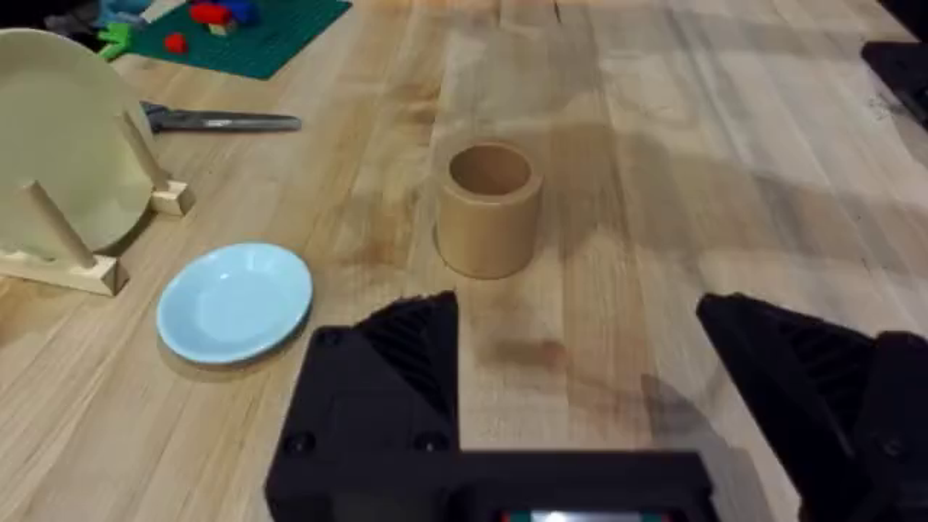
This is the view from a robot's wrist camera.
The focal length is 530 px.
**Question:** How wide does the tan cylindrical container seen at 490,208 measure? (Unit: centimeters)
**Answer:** 5.4 cm, roughly.

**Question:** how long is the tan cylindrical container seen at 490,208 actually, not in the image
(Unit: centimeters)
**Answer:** About 7.8 cm.

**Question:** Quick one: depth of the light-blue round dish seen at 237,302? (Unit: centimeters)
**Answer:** 28.5 cm from the camera.

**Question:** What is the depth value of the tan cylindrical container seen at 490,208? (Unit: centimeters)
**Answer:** Somewhere near 26.5 cm.

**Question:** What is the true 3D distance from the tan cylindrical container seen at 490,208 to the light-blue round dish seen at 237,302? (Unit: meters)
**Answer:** roughly 0.146 m

